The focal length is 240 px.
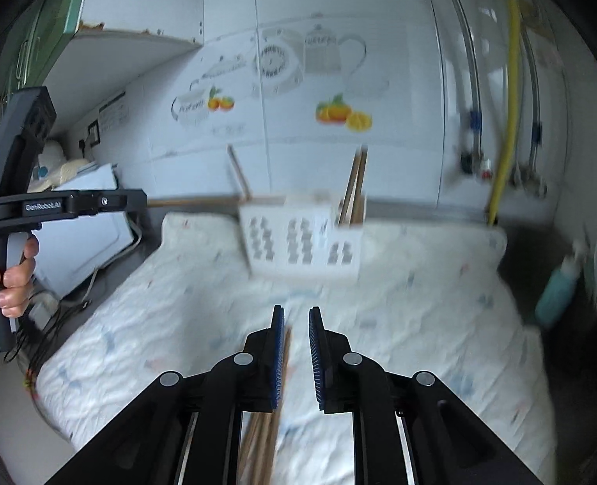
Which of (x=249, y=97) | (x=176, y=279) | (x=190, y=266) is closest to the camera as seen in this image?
(x=249, y=97)

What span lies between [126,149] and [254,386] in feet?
2.419

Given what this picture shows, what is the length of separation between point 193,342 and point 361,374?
29.6cm

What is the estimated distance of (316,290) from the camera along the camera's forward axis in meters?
0.383

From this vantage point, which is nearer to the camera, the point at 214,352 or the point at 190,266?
the point at 214,352

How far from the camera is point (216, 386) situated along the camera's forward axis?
2.36 inches

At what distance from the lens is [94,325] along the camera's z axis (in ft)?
0.991

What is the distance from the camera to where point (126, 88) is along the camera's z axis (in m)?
0.427

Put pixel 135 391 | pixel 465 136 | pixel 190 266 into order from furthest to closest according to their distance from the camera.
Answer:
pixel 190 266 → pixel 465 136 → pixel 135 391

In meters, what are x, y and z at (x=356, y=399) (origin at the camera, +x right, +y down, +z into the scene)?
(0.019, 0.050, 0.063)

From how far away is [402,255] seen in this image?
421 millimetres

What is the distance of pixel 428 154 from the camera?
36.0cm

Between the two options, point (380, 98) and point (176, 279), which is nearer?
point (380, 98)

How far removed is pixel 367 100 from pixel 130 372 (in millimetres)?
558

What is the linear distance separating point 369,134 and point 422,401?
409 millimetres

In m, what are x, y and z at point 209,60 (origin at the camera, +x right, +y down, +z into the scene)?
(-0.180, -0.380, 0.365)

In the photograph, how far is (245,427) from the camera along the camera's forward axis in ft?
0.620

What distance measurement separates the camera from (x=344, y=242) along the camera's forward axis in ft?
1.155

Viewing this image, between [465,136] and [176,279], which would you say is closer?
[465,136]

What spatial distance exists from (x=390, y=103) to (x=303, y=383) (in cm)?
43.7

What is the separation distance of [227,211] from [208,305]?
0.736ft

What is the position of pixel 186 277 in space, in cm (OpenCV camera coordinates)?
(-21.8, 6.6, 42.9)

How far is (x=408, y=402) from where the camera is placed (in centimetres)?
6.0
